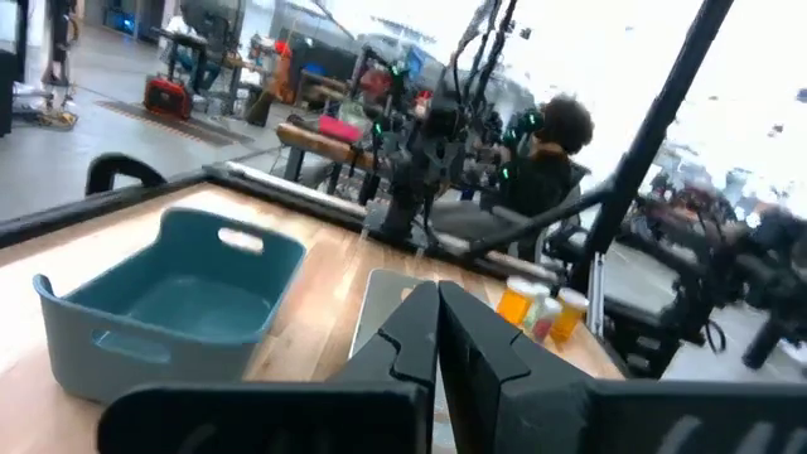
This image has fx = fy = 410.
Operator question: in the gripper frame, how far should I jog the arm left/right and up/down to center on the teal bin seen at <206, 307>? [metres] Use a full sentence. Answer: It's 0.212 m left and 0.157 m down in the gripper's frame.
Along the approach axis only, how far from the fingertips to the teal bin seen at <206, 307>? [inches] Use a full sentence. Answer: Along the tool axis, the teal bin seen at <206, 307> sits beyond the tool tip by 10.3 in.
